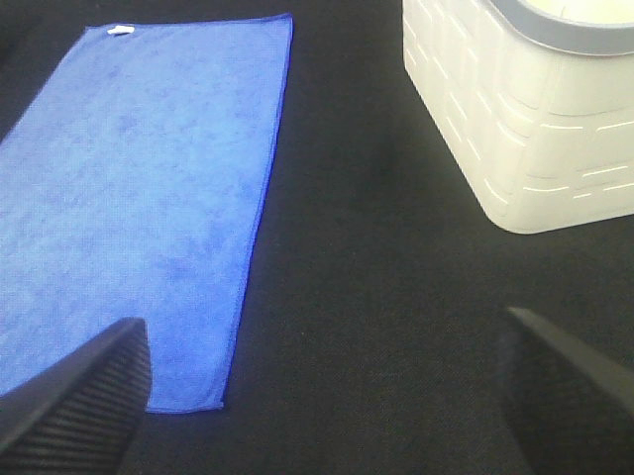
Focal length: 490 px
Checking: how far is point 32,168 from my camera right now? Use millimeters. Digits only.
527

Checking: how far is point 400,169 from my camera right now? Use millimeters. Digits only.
494

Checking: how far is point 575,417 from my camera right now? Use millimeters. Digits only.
88

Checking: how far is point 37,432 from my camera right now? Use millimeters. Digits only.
75

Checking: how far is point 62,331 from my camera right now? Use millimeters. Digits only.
409

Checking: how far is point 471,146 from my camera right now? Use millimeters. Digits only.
435

